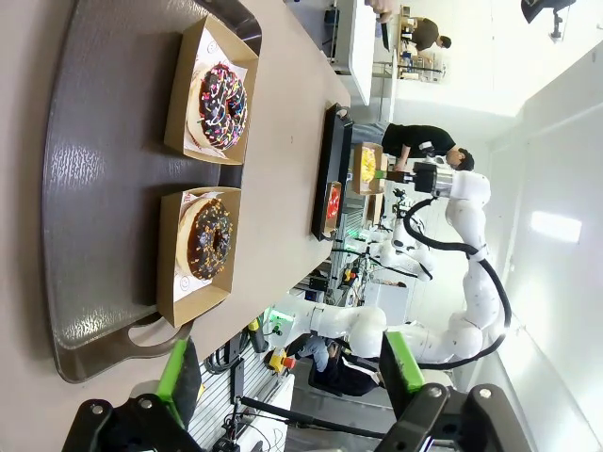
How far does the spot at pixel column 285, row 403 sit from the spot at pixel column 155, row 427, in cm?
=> 145.0 centimetres
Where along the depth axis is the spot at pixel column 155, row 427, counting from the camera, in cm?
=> 7.5 centimetres
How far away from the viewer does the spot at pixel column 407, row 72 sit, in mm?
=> 4186 millimetres
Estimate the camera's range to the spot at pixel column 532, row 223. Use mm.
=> 3067 millimetres
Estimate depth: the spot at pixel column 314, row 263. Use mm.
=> 1015 millimetres
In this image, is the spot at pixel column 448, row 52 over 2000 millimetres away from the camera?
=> yes
